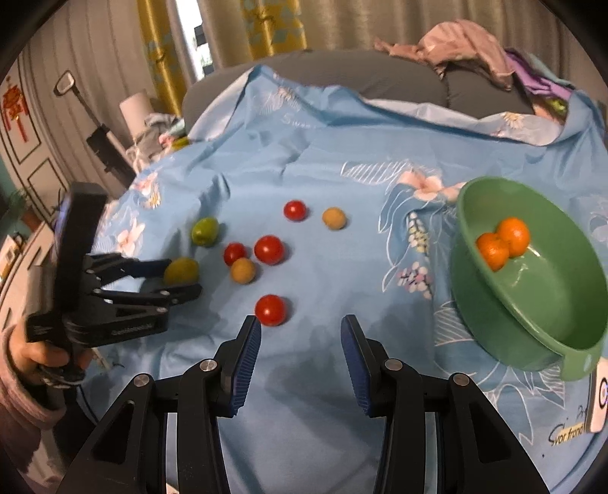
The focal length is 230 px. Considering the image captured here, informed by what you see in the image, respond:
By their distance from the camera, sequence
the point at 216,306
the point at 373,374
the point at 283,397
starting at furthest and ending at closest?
1. the point at 216,306
2. the point at 283,397
3. the point at 373,374

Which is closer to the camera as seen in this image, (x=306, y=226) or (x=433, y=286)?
(x=433, y=286)

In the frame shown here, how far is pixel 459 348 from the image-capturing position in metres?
0.155

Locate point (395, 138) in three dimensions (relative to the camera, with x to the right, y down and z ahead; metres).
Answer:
(0.192, -0.255, 0.412)

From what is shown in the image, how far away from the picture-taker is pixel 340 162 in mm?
304

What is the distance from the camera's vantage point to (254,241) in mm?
278

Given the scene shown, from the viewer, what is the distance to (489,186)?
0.183m

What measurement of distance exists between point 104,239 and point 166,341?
1.077 ft

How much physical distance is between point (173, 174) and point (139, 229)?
0.502 feet

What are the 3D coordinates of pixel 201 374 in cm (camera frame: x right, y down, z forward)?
(-3.5, 4.0, 7.0)

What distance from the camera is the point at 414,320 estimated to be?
0.513ft

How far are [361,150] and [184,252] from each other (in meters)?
0.337

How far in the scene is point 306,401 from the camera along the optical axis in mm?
152

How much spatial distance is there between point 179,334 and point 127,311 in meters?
0.081

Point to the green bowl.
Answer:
(532, 312)

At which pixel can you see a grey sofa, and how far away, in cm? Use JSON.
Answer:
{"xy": [380, 72], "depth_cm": 40.9}

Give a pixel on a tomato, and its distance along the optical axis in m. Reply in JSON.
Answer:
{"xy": [271, 310], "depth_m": 0.191}

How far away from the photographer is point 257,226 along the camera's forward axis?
29.4cm

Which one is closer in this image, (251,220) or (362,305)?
(362,305)

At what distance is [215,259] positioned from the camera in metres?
0.268
